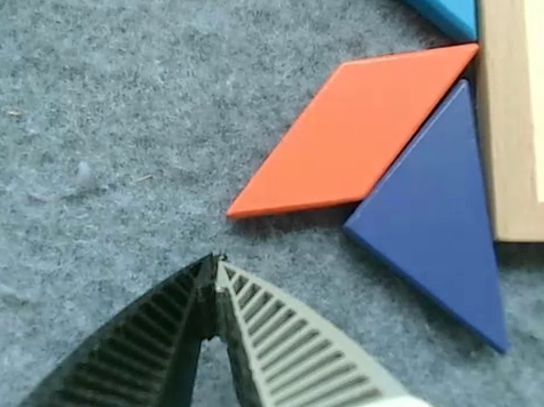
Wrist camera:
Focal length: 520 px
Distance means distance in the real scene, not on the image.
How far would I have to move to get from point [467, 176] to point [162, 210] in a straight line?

7.7 cm

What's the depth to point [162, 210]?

13.8 cm

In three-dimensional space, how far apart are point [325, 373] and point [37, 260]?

9.0 cm

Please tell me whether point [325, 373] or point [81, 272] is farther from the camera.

point [81, 272]

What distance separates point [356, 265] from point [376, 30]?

6.2 cm

